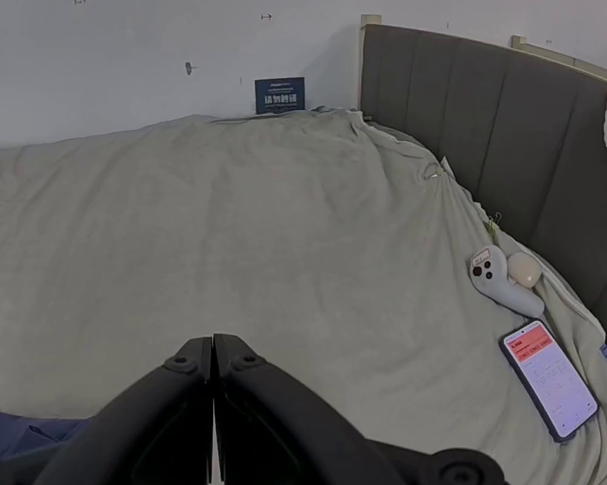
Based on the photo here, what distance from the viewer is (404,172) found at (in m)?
0.727

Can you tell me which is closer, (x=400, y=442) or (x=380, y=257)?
(x=400, y=442)

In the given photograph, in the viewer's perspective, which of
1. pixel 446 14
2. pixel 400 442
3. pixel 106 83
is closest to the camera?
pixel 400 442

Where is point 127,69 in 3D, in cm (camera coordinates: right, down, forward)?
(-56.4, -56.8, 92.6)

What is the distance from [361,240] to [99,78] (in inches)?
39.17

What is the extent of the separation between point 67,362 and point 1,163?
0.855 meters

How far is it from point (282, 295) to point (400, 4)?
117.4 cm

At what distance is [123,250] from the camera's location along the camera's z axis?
1.655ft

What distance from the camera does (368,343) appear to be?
0.416 m

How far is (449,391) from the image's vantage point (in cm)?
36.6

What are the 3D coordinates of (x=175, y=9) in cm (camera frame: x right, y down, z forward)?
(-37.6, -73.7, 86.1)

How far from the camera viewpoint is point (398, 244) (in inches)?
21.66

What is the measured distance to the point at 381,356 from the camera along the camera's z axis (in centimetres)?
40.2

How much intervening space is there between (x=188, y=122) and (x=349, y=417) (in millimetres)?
987

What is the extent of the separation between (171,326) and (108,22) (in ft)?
3.293

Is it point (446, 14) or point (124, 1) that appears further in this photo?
point (446, 14)

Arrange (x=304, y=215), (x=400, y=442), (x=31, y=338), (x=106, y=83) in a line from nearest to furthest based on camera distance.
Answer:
1. (x=400, y=442)
2. (x=31, y=338)
3. (x=304, y=215)
4. (x=106, y=83)

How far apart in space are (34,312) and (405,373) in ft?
1.620

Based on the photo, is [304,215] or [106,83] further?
[106,83]

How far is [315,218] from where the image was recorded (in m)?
0.600

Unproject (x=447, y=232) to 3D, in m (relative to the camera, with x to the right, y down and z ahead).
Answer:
(0.247, -0.010, 0.568)

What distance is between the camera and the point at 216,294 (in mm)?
458

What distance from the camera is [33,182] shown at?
66.4 centimetres
